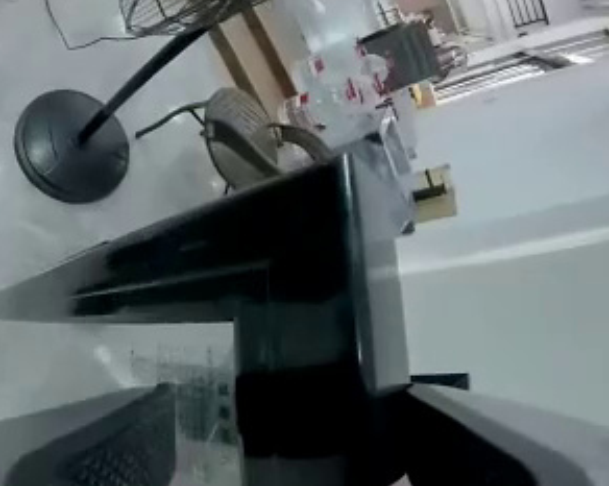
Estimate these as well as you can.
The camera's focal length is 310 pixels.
In this picture, how far from the camera is the surface at <199, 165>?
Answer: Close to 1.43 meters.
Work out which of the surface at <505, 178> and the surface at <96, 61> is closer to the camera.
Answer: Closer: the surface at <96, 61>
Estimate the distance that separates the surface at <422, 23> and the surface at <505, 178>.
Answer: The distance is about 1.65 meters.
Is the surface at <55, 119> or the surface at <422, 23> the nearer one?
Answer: It looks like the surface at <55, 119> is nearer.
Tell me the distance from the camera to the surface at <328, 71>.
Answer: The surface at <328, 71> sits about 1.91 meters away.
